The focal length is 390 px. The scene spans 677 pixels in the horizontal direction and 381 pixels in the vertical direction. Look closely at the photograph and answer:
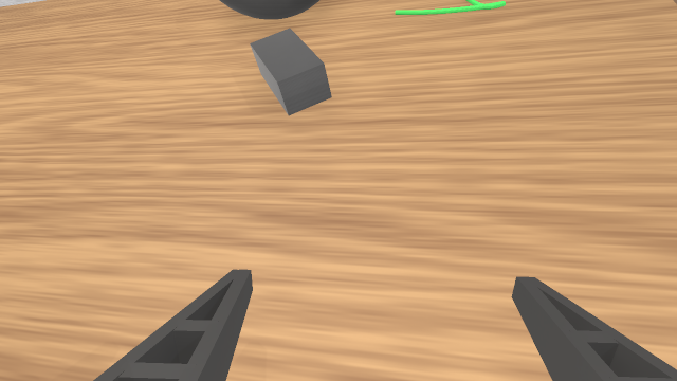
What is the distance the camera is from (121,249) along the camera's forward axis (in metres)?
0.271

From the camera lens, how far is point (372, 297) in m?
0.212

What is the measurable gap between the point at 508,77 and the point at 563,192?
12.6 centimetres

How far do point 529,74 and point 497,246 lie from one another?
0.173 metres

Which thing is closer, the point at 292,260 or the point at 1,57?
the point at 292,260

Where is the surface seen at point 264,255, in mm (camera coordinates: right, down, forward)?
(-46, 41, 245)

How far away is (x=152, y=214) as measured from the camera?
0.289 meters

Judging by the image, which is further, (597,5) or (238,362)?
(597,5)

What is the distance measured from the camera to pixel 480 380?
17.6cm

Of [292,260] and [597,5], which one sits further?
[597,5]

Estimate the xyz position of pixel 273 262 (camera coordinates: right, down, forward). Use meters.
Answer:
(-0.040, 0.045, 0.240)

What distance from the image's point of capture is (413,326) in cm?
19.8

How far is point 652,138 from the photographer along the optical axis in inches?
9.87

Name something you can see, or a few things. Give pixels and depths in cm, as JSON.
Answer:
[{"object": "block", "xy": [291, 71], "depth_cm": 32.3}]

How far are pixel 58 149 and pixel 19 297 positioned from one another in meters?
0.169

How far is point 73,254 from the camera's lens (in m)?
0.276

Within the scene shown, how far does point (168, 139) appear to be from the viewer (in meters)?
0.351

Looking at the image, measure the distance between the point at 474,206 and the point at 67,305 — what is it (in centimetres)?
26.4
